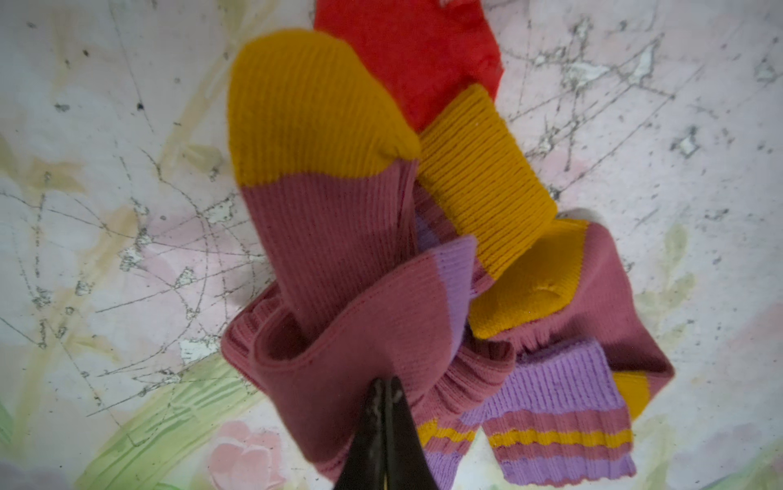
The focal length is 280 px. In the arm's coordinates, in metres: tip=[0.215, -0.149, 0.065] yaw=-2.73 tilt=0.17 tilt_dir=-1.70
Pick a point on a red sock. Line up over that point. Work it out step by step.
Red sock: at (428, 48)
Where the gripper would land: (377, 306)
Offset right in the picture: about 0.019 m
Offset up in the picture: about 0.108 m
Picture right, in the arm's axes = (cos(yaw), sin(yaw)) = (cos(-2.73), sin(-2.73)) = (-0.916, -0.400)
Picture up, in the arm's axes = (-sin(yaw), cos(yaw)) = (0.400, -0.916)
Move = offset right * picture right + offset up * picture up = 0.019 * (-0.916, -0.400) + 0.108 * (0.400, -0.916) = (0.026, -0.107) m
Goal = tip + move = (0.215, -0.149) + (0.026, -0.107) = (0.241, -0.256) m
Length of the move = sqrt(0.026^2 + (-0.107)^2) = 0.110 m
Lined up before moving (within 0.02 m)? 0.110 >= 0.02, so no
